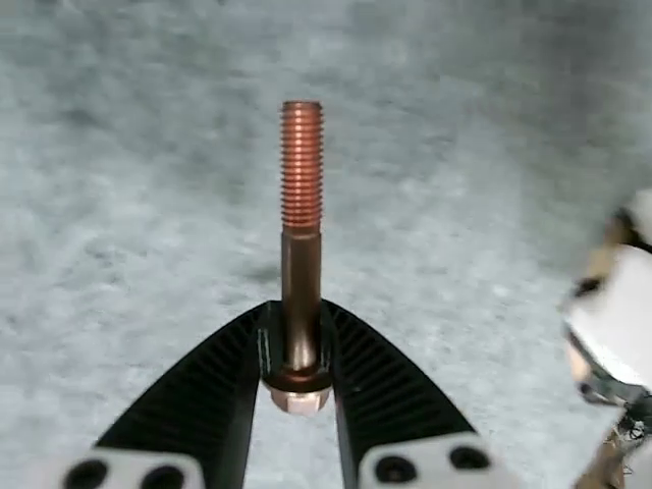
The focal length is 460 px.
What is the Euclidean distance between the bolt located at (x=303, y=204) and pixel (x=495, y=175)?
1: 9.6 centimeters 2: 4.7 centimeters
1
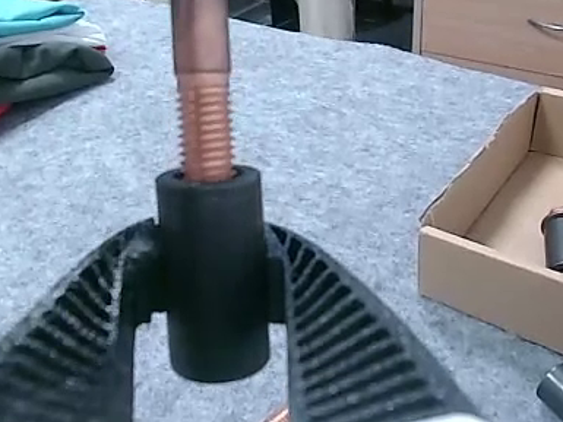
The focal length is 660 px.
What is the Euclidean distance between pixel (x=495, y=213) and the held sleeve located at (x=215, y=269)?
1: 13.9 centimeters 2: 27.1 centimeters
2
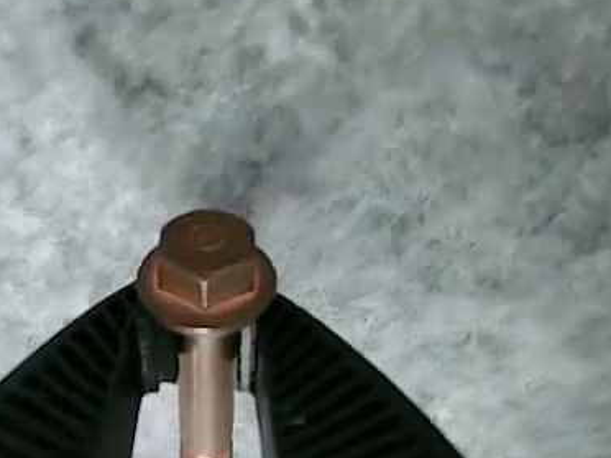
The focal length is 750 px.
What is the Euclidean distance between pixel (x=73, y=214) and the copper bolt located at (x=204, y=271)?
1: 14.7 centimeters 2: 7.0 centimeters 3: 3.4 centimeters
3
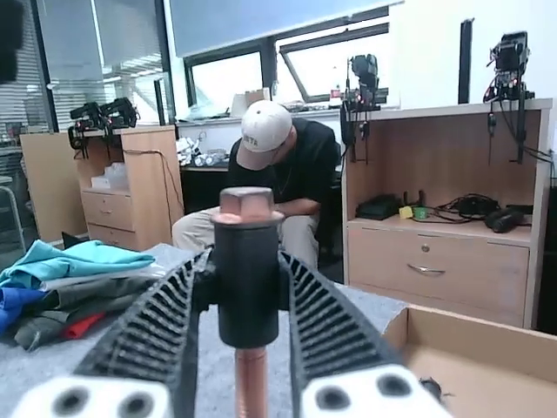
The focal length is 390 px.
What is the Euclidean distance between pixel (x=66, y=138) and the bolt located at (x=248, y=205)?
1: 500.6 centimeters 2: 272.7 centimeters
2
